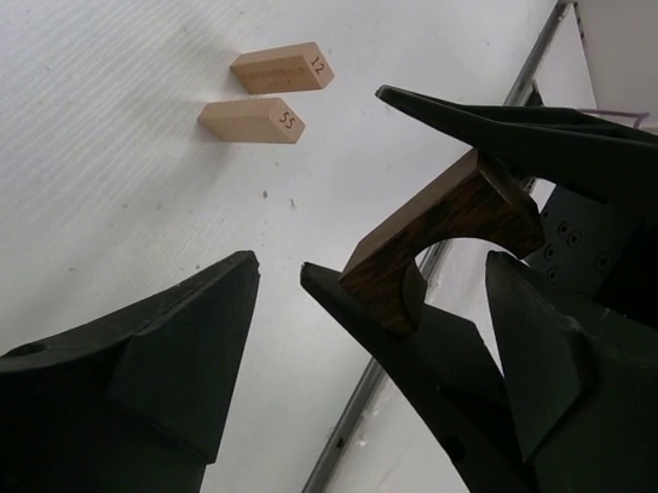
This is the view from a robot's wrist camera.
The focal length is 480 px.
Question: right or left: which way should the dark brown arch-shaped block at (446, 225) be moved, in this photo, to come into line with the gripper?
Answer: left

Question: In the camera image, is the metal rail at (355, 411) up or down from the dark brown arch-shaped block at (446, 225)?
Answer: down

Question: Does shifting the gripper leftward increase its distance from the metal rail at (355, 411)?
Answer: No

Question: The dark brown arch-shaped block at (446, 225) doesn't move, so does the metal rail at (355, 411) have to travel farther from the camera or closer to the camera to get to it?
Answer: closer

